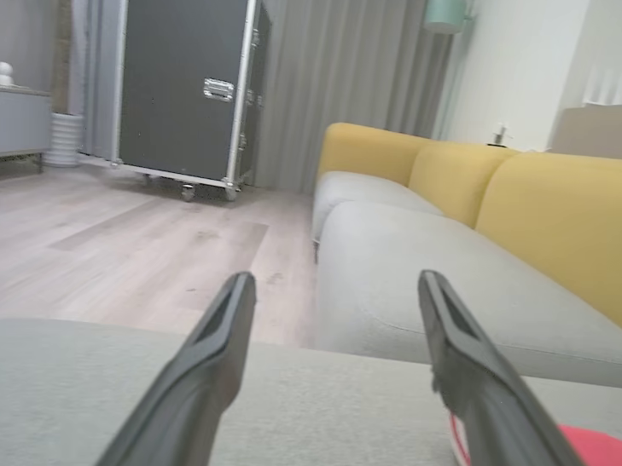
Looking through the camera, the black wheeled case at <185, 72> is about 8.1 feet away.
From the lens, point <16, 193> is about 7.1 feet away.
Relative to the camera, point <502, 441> sits at a depth of 0.2 feet.
Point <96, 20> is farther from the camera than point <598, 159> by 7.7 feet.
By my estimate, point <191, 423> is 0.2 feet from the camera.
